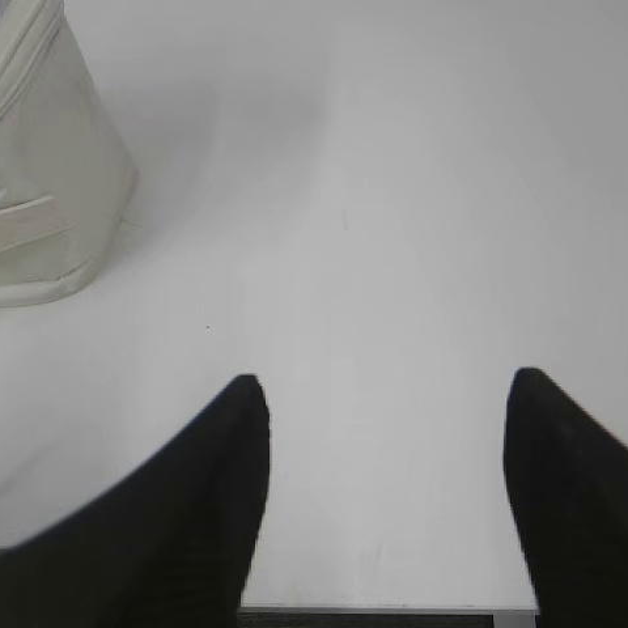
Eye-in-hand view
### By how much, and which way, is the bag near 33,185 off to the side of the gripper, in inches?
Left 7.6 in

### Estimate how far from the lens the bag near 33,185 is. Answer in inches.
14.1 in

